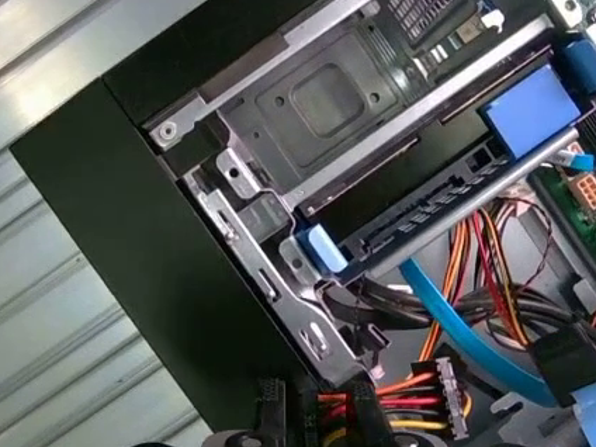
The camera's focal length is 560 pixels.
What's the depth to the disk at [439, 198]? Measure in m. 0.189m
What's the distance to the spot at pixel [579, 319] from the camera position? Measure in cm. 28.8cm
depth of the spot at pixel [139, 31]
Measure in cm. 32.9cm
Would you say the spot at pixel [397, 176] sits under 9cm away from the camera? no
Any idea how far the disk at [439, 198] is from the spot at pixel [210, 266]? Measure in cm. 8.0cm
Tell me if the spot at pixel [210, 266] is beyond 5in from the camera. yes
